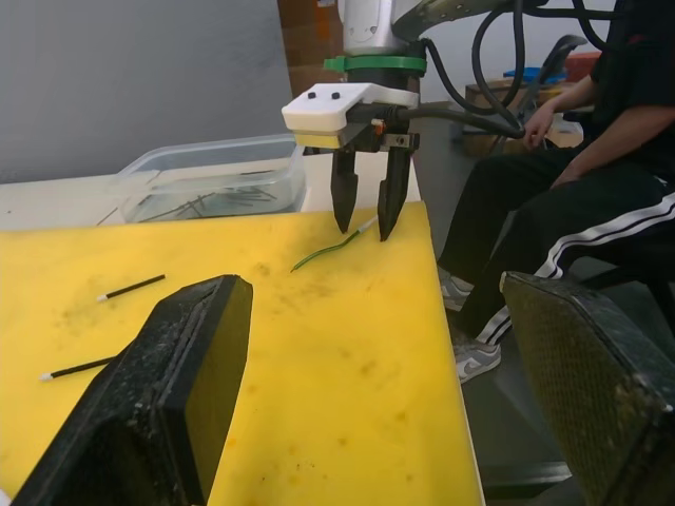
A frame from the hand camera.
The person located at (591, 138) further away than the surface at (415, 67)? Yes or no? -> Yes
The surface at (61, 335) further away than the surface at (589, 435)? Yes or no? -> Yes
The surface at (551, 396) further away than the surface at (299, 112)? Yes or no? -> No
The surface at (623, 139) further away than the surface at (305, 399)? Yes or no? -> Yes
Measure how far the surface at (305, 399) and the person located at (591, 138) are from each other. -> About 1.014 metres
